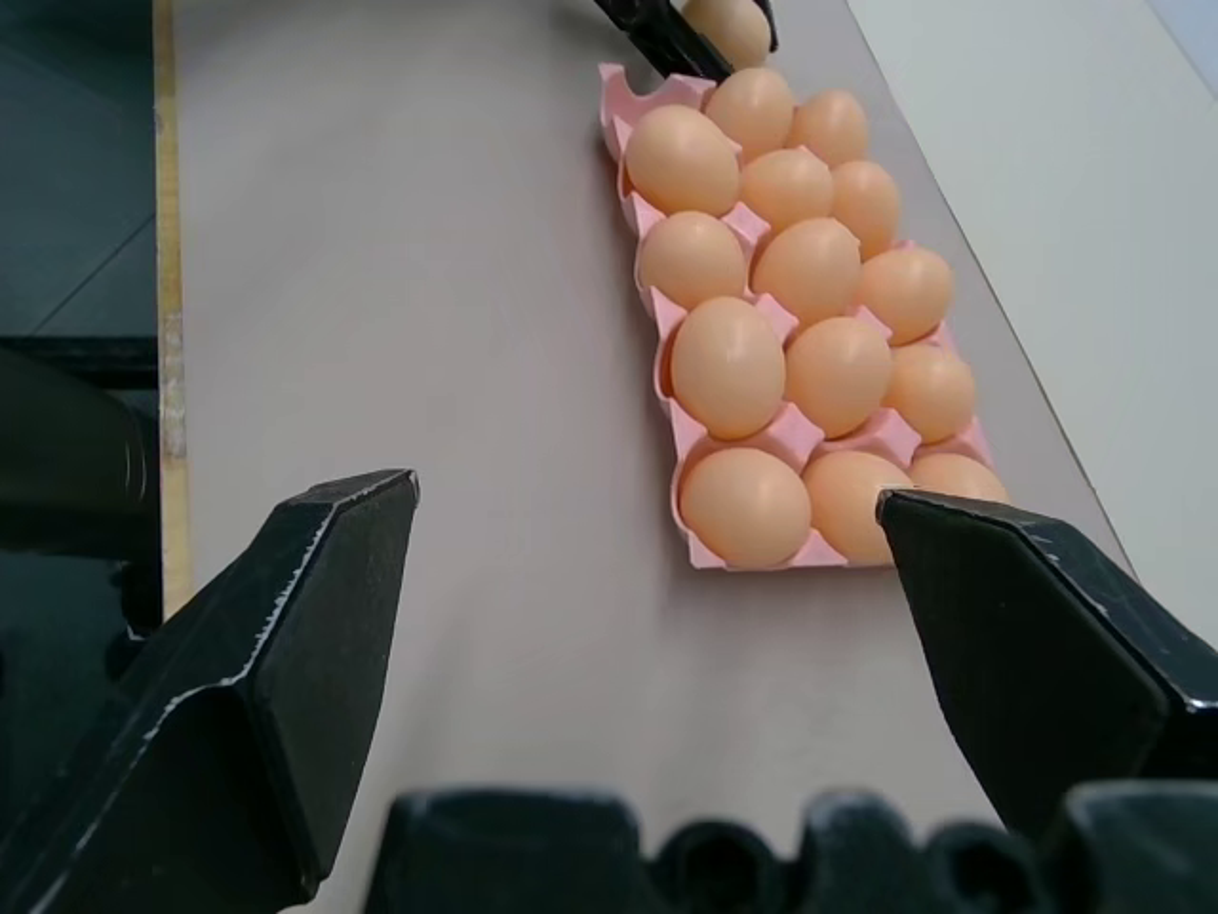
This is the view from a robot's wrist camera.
Is the width of the pale tan-orange egg smaller than 8.3 cm? Answer in JSON. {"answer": true}
The camera is staying still. Which way should the egg carton @ (885,437) move so it's centred from side to side in the photo? Answer in JSON. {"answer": "left"}
